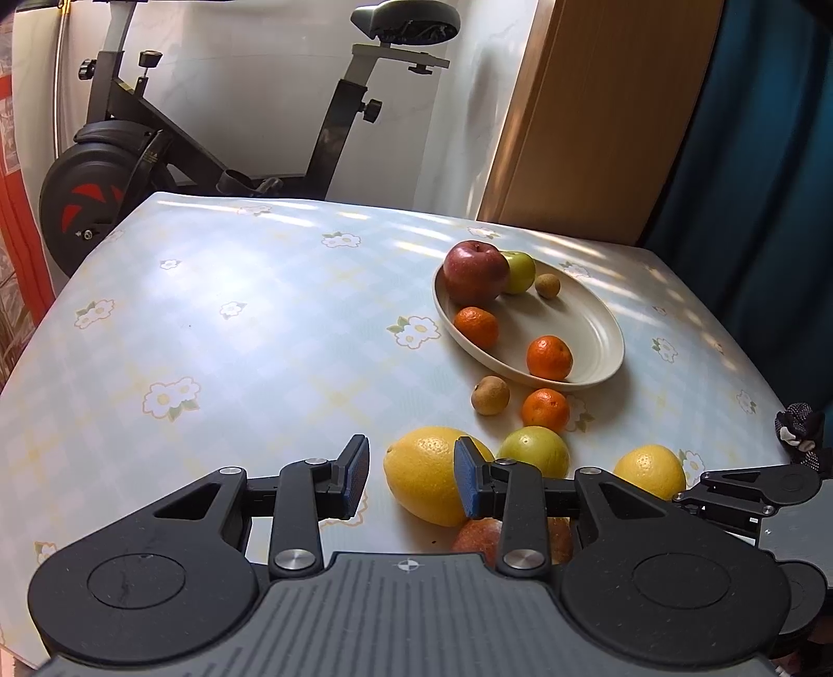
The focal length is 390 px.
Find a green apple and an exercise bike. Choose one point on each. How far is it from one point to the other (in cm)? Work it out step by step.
Green apple: at (521, 264), depth ≈ 38.2 cm
Exercise bike: at (125, 147), depth ≈ 61.6 cm
Gap in the image plane ≈ 84.7 cm
Depth gap = 61.6 - 38.2 = 23.4 cm
Total distance = √(gap in the image plane² + depth gap²) = √(84.7² + 23.4²) = 87.9 cm
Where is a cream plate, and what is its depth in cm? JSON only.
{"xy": [573, 316], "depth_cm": 39.9}
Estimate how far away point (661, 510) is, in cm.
6.9
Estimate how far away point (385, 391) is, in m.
0.288
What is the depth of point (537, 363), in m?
0.305
